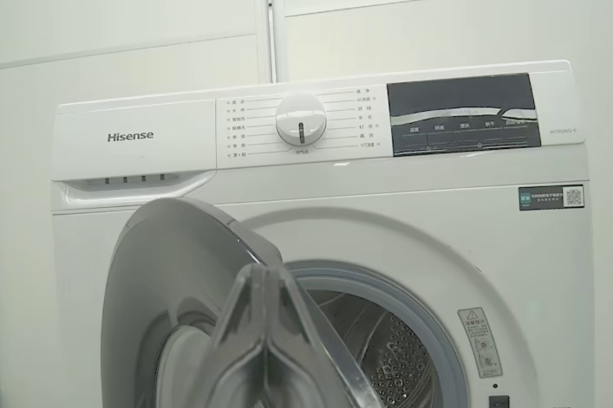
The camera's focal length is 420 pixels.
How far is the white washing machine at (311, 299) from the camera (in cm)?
47.6
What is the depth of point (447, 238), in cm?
44.1
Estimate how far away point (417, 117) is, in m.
0.437
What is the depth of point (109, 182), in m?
0.504
